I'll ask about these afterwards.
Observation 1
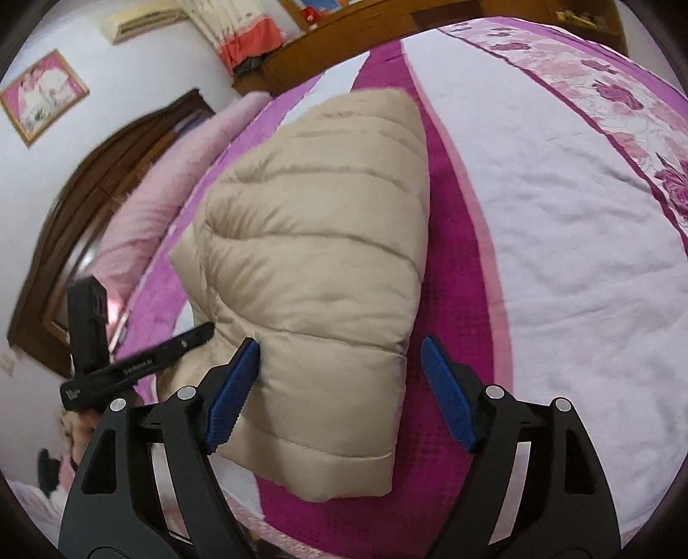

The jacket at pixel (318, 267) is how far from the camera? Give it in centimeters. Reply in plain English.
I'd say 12.7 cm.
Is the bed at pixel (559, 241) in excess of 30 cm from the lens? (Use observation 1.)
no
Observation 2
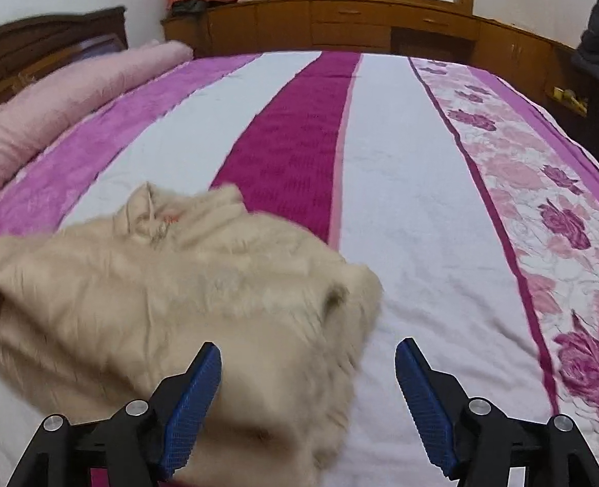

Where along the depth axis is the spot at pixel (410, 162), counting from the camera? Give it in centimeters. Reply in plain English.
Somewhere near 43.6 cm.
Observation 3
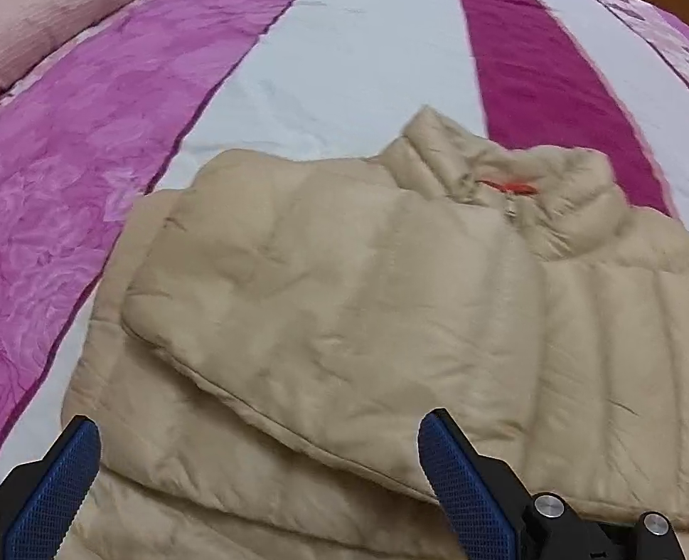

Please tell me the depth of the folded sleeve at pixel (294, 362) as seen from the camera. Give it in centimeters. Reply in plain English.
Maybe 15.7 cm.
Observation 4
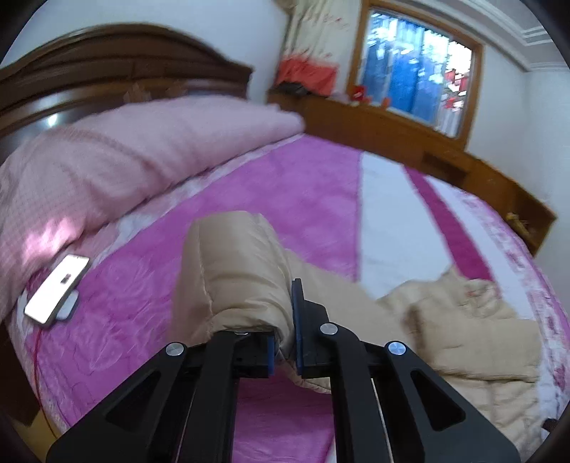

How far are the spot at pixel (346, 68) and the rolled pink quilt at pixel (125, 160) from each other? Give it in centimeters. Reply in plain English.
Around 249.8 cm, point to point.
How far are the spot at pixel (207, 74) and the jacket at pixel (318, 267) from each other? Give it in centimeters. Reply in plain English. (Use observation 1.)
roughly 254.5 cm
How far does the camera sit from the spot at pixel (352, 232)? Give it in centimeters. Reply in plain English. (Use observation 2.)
Roughly 33.9 cm from the viewpoint.
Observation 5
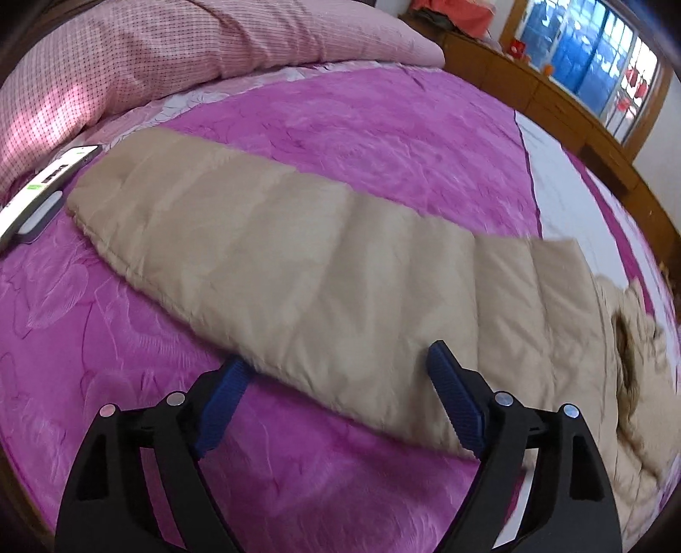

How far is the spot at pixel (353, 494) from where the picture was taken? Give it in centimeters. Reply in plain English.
Estimated at 8.3 cm.
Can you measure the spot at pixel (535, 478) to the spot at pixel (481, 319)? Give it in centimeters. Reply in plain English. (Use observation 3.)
The distance is about 7.3 cm.
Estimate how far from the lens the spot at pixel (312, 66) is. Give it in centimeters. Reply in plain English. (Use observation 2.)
98.7 cm from the camera.
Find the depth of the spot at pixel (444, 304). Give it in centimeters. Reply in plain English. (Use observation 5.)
Maybe 13.2 cm.
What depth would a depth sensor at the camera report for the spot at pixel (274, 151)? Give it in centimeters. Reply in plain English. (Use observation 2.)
Its depth is about 49.2 cm.
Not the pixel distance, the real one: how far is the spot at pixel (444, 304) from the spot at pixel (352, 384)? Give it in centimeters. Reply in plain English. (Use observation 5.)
Looks like 6.7 cm.
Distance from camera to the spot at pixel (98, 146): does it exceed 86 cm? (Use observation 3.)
no
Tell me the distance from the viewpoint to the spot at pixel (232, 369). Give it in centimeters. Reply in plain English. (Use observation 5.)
9.0 cm.
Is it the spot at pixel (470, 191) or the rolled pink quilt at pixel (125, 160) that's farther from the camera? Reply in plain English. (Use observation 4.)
That would be the spot at pixel (470, 191).
